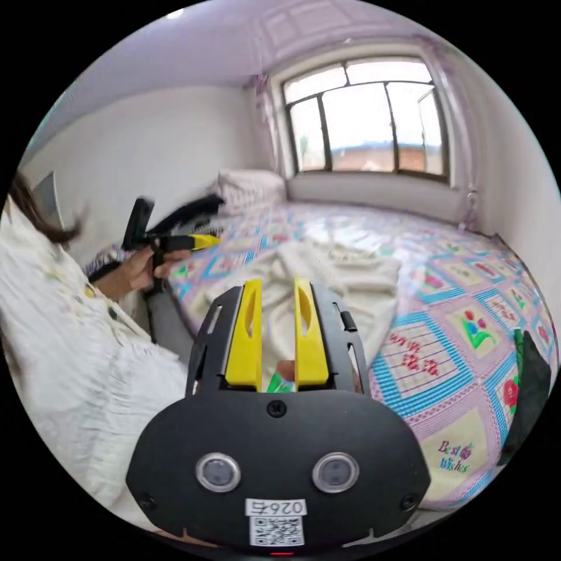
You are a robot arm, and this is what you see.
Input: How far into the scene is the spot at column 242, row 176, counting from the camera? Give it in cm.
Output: 187.0 cm
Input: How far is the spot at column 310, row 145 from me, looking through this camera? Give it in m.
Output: 1.928 m
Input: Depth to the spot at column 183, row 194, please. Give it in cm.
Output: 185.9 cm
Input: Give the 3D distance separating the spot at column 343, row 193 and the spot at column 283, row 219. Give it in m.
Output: 1.037 m
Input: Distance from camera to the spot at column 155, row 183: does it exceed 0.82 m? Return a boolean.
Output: true
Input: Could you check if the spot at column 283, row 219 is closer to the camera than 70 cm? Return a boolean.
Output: false
